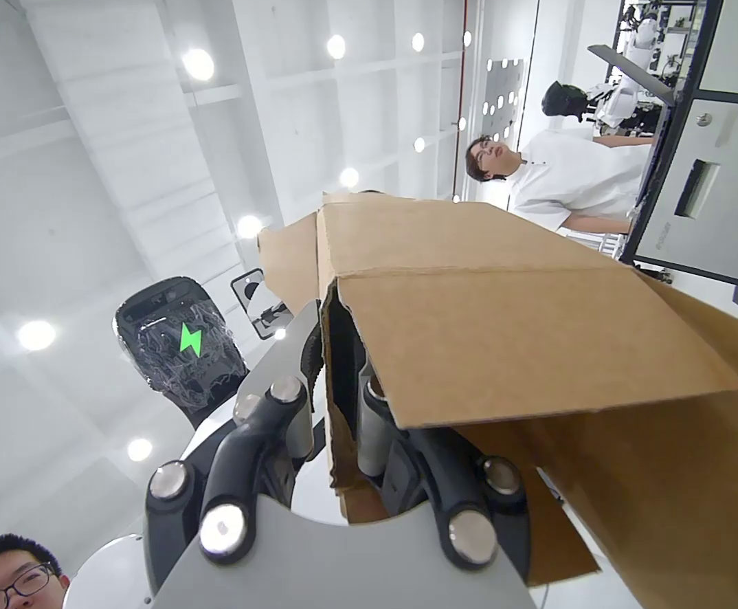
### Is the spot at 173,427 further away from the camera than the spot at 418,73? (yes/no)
no

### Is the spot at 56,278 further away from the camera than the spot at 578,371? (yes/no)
yes

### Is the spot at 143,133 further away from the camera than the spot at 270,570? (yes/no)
yes

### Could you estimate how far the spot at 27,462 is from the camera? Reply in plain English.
The range from the camera to the spot at 27,462 is 275 centimetres.

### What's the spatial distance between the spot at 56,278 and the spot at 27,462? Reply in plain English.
Going straight from the spot at 56,278 to the spot at 27,462 covers 176 centimetres.

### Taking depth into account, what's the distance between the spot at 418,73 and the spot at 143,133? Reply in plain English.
Going straight from the spot at 418,73 to the spot at 143,133 covers 528 centimetres.

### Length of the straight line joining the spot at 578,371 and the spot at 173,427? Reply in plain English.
The estimated distance from the spot at 173,427 to the spot at 578,371 is 467 centimetres.

